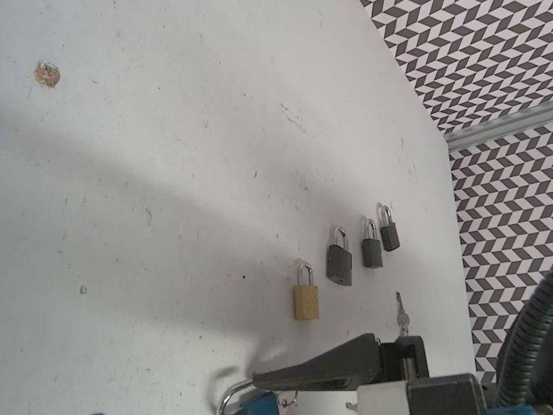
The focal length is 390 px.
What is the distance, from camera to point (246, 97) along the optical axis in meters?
0.304

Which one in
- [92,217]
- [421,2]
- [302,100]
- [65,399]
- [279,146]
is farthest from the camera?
[421,2]

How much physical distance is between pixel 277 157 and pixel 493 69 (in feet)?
2.024

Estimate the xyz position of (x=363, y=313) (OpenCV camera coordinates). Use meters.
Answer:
(0.089, 0.100, 0.388)

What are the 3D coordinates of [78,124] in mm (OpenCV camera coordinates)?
(-92, -36, 189)

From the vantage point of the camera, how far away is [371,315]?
0.402 metres

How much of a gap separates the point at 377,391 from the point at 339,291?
0.208m

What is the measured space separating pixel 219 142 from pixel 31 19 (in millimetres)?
119

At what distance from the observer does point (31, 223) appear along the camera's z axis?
0.537 feet

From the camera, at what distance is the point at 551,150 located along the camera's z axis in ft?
2.640

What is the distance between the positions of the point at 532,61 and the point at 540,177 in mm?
232

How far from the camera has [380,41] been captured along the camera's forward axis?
2.038 ft

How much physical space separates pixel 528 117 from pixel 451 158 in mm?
176

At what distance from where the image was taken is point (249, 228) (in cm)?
27.5

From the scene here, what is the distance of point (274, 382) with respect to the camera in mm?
225

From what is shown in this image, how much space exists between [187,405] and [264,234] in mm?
120

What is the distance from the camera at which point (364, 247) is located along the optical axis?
411mm

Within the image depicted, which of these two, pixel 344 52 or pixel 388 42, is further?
pixel 388 42

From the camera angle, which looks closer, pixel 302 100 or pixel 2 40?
pixel 2 40

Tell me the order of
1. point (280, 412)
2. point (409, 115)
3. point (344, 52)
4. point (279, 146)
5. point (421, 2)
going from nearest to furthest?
point (280, 412)
point (279, 146)
point (344, 52)
point (421, 2)
point (409, 115)

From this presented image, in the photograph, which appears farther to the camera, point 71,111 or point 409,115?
point 409,115

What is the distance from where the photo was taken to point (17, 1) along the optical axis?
179mm

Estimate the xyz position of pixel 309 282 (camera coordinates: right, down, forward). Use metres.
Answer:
(0.028, 0.058, 0.315)
